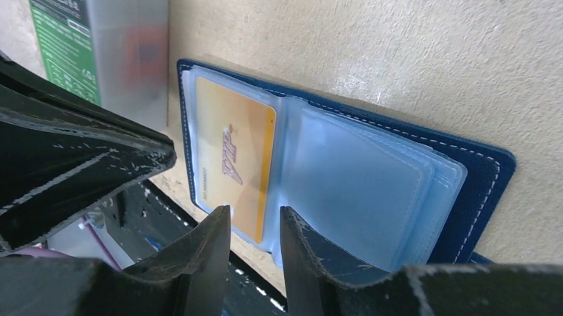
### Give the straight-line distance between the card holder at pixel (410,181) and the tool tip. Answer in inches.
approx. 2.8 in

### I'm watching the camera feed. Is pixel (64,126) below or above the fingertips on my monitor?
above

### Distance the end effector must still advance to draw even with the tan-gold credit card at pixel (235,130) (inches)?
approx. 1.5 in

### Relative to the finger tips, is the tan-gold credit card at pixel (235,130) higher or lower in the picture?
higher

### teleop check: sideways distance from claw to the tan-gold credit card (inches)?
0.4 in left

